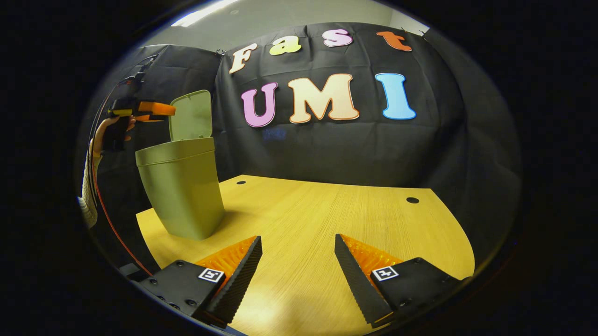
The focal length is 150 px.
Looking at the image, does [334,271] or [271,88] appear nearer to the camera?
[334,271]

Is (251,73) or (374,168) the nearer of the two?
(374,168)

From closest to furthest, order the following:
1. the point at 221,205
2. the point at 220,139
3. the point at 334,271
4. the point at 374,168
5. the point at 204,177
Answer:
1. the point at 334,271
2. the point at 204,177
3. the point at 221,205
4. the point at 374,168
5. the point at 220,139

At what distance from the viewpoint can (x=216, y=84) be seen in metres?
0.860

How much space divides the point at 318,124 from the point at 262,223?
1.807 ft

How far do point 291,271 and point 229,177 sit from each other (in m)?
1.013

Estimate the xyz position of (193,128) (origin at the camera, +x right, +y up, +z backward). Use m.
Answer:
(-0.324, 0.198, -0.374)

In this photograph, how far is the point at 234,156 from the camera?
99.2 centimetres

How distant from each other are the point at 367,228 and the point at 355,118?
0.523 m

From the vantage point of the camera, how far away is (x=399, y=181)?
1.932ft

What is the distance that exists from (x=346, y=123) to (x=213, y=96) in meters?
1.054

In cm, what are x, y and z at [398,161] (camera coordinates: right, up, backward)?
(45.4, 11.1, -56.3)

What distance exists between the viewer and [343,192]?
0.612 metres

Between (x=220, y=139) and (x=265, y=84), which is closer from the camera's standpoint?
(x=265, y=84)

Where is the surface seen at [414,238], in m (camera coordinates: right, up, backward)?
(0.294, -0.155, -0.272)

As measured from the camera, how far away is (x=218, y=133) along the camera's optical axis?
1.003 metres

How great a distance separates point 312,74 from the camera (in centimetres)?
58.9

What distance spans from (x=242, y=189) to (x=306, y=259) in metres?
0.536

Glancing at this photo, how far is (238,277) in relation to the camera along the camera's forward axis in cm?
7.5

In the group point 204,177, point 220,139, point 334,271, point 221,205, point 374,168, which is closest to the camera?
point 334,271

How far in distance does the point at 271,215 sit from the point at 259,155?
53.9cm

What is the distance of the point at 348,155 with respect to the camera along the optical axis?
660mm

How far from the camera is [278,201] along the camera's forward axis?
0.567 meters
